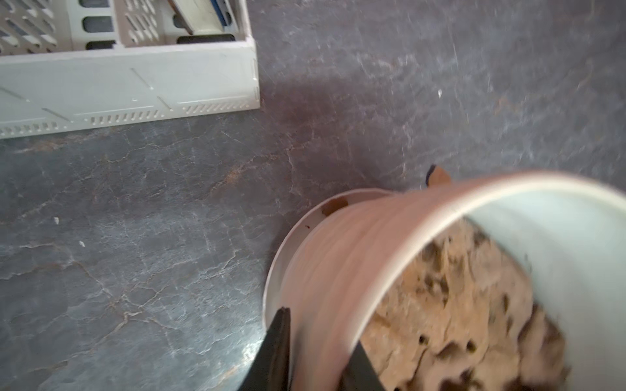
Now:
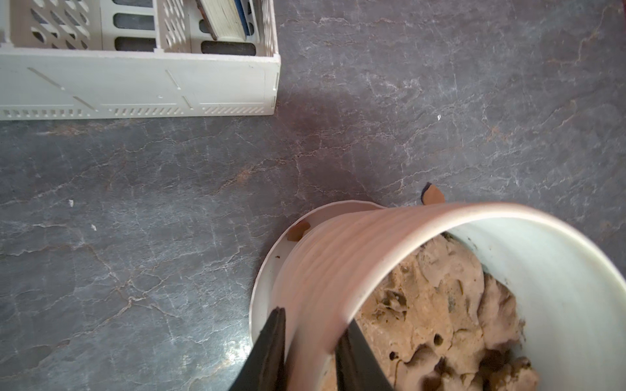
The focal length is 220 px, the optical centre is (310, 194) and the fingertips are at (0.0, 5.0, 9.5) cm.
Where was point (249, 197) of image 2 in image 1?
[241, 197]
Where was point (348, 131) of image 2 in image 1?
[342, 118]
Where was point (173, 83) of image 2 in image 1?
[144, 83]
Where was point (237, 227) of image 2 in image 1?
[231, 231]
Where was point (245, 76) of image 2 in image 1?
[220, 66]
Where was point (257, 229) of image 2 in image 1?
[252, 231]
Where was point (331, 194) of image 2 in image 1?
[328, 186]
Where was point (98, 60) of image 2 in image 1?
[53, 64]
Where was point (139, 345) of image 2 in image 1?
[139, 361]
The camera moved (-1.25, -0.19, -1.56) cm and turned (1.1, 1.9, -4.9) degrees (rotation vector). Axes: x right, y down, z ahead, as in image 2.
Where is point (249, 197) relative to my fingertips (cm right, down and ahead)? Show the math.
In image 1: (241, 197)
Lens distortion: small
With the camera's turn undone = (241, 197) rotated by (-1.1, -1.9, 4.9) degrees = (233, 195)
Disparity in x = 233 − 249 = -16 px
Pixels from centre = 233 − 310 = -77 px
Depth = (focal length × move right − pixels from centre × move ahead) ÷ disparity = (220 × (-1.25) − (-77) × (-1.56)) ÷ (-16) = (-275 − 120.12) ÷ (-16) = -395.12 ÷ (-16) = 24.7 cm
Right of the camera = (x − centre x) × depth ÷ focal length = (249 − 310) × 24.7 ÷ 220 = -6.8 cm
Down from the camera = (y − centre y) × depth ÷ focal length = (197 − 194) × 24.7 ÷ 220 = 0.3 cm
From the fingertips = (right, down, depth) − fingertips = (-6.8, 0.3, 24.7) − (0.0, 5.0, 9.5) = (-6.8, -4.7, 15.2) cm
Between the fingers? no
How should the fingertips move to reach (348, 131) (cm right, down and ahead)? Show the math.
In image 1: (342, 118)
Lens distortion: small
With the camera's turn undone = (342, 118) rotated by (-1.1, -1.9, 4.9) degrees = (341, 126)
Disparity in x = 341 − 348 = -7 px, too small to triangulate
Depth by eye ≈ 27.3 cm
Right of the camera ≈ 4.7 cm
Down from the camera ≈ -7.3 cm
From the fingertips = (right, down, depth) − fingertips = (4.7, -7.3, 27.3) − (0.0, 5.0, 9.5) = (4.7, -12.3, 17.8) cm
Between the fingers? no
